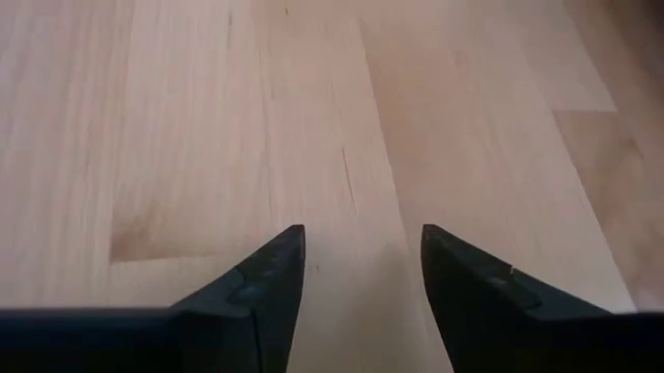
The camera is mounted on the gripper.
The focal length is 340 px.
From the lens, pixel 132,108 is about 115 millimetres away.
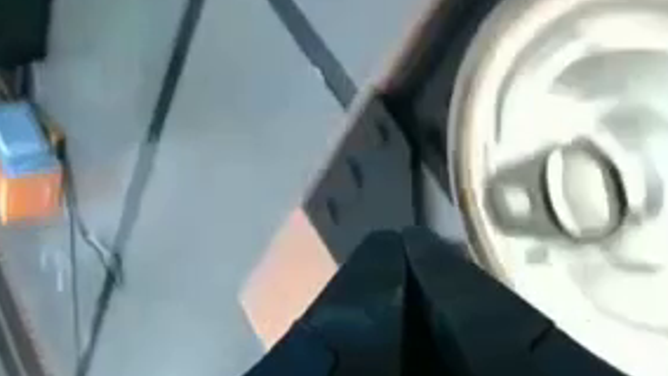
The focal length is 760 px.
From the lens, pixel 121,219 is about 2645 millimetres away.
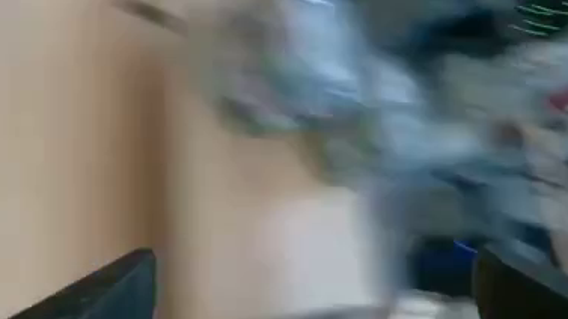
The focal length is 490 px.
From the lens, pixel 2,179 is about 209 millimetres away.
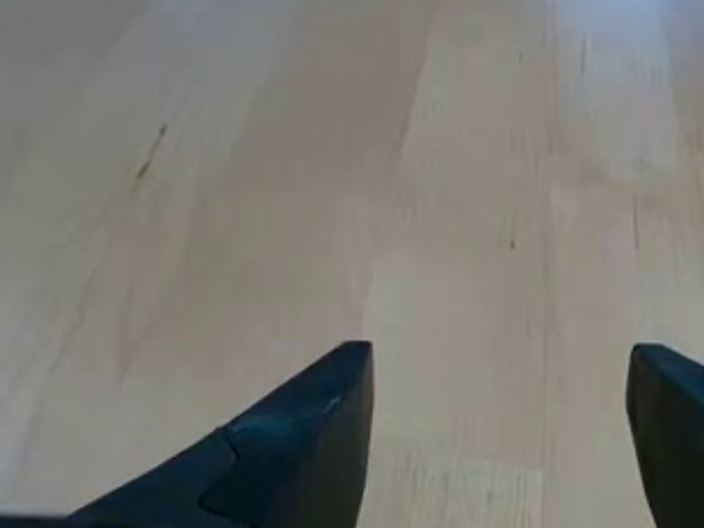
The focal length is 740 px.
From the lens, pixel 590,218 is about 216 millimetres away.
